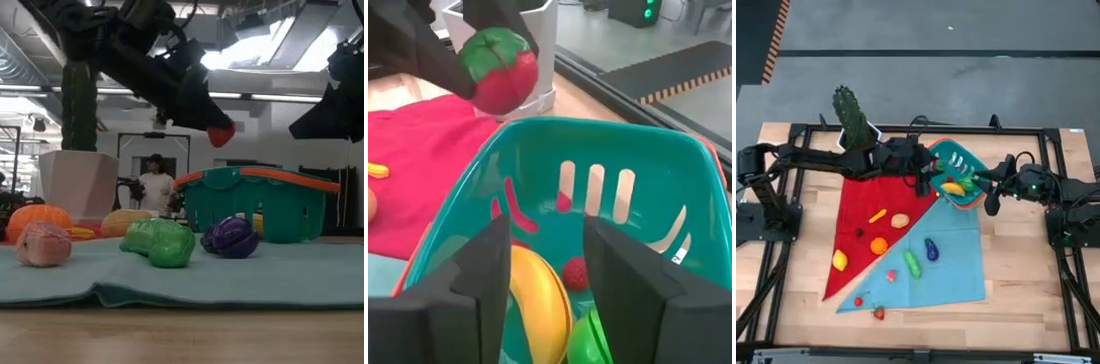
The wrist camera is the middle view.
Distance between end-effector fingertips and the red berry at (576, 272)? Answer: Approximately 6.5 inches.
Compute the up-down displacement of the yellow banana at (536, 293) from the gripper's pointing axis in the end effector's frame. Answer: Jog 3.8 inches down.
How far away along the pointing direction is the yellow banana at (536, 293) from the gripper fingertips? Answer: 3.5 inches ahead.
